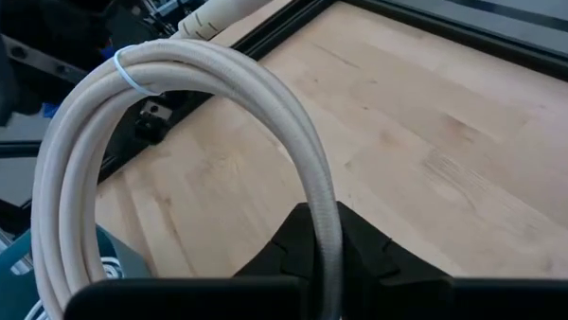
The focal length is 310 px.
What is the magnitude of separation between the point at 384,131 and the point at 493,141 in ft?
0.404

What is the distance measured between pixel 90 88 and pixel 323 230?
0.273ft

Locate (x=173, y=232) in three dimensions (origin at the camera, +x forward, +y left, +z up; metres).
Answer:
(0.440, 0.158, -0.104)

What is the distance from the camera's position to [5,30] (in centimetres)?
16.6

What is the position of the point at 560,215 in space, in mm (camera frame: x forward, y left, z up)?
(281, -260, -52)

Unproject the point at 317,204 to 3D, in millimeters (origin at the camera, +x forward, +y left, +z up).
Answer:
(79, -9, -11)

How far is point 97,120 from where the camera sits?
100 millimetres

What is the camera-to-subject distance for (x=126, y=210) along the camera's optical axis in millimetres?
501

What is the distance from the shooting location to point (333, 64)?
0.516 m

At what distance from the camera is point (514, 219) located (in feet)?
0.960

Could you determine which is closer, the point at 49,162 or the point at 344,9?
the point at 49,162

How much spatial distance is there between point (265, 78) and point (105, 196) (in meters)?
0.560

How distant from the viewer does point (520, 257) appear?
0.274m

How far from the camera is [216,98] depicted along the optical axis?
0.583 m

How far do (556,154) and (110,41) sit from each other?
0.418m

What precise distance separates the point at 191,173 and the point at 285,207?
0.598 feet

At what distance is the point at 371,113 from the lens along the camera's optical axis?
1.411ft

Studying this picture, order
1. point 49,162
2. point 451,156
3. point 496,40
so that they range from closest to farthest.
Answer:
point 49,162
point 451,156
point 496,40

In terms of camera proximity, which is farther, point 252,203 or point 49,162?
point 252,203

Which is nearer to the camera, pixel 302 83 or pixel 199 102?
pixel 302 83

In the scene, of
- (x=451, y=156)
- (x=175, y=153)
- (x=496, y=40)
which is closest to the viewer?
(x=451, y=156)

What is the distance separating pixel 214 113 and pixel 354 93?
25.4 cm

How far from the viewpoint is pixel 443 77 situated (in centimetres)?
41.8
